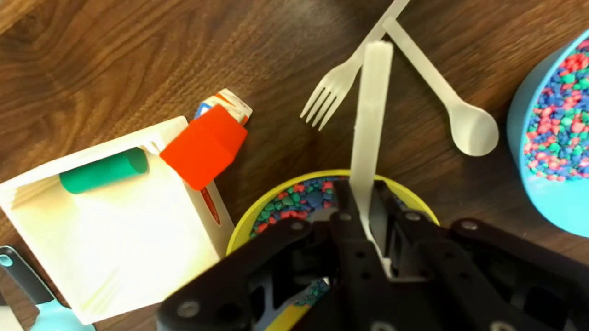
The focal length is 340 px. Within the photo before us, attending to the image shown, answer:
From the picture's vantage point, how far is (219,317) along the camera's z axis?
0.277 ft

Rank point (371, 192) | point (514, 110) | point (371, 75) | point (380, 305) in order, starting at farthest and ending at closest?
point (514, 110) → point (371, 192) → point (371, 75) → point (380, 305)

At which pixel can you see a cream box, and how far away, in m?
(124, 239), 0.324 m

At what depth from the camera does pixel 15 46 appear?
0.869 feet

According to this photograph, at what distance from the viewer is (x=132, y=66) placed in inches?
10.72

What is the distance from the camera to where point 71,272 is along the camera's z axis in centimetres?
28.6

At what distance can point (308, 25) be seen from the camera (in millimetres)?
266

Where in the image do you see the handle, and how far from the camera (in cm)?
(372, 101), 14.0 cm

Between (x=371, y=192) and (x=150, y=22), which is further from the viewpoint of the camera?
(x=150, y=22)

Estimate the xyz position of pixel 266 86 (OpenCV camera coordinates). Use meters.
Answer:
(-0.025, -0.067, 0.280)

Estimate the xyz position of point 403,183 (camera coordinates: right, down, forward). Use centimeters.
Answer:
(9.9, 1.6, 31.3)

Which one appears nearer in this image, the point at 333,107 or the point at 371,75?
the point at 371,75

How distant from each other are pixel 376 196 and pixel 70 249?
0.276 metres

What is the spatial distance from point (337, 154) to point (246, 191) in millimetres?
90

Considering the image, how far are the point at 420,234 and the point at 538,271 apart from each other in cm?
3.4

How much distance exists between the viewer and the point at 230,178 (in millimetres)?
307

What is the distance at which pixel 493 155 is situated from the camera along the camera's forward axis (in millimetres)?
306

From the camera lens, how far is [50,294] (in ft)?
1.105

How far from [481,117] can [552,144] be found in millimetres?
67

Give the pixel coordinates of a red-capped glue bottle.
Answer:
(233,106)
